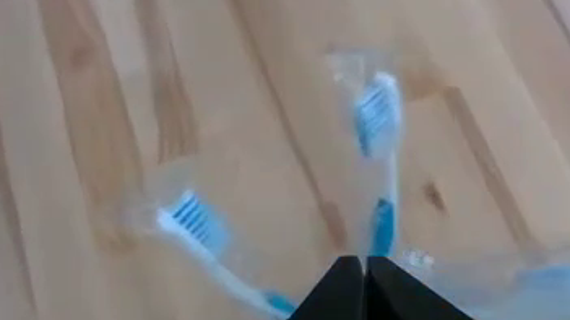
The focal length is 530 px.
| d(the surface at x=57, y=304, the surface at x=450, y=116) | 282mm |
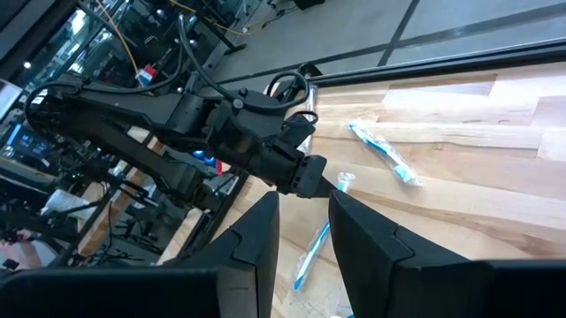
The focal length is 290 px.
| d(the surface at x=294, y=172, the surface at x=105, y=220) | 1401mm |
